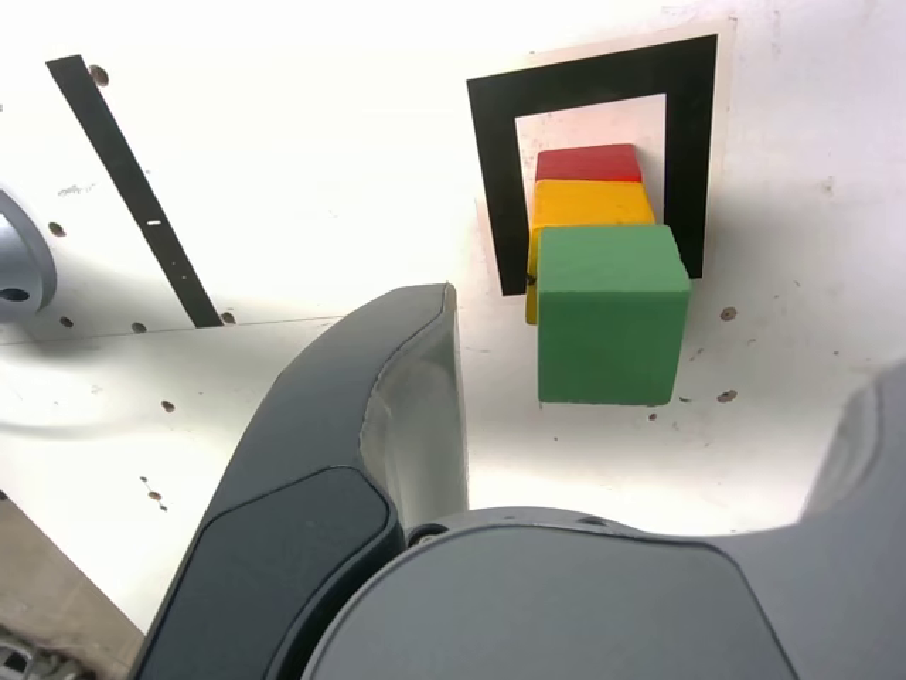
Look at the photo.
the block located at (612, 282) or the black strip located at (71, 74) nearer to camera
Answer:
The block.
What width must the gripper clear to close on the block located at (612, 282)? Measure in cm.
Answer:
3.7 centimeters.
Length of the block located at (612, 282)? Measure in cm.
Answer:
5.2 centimeters.
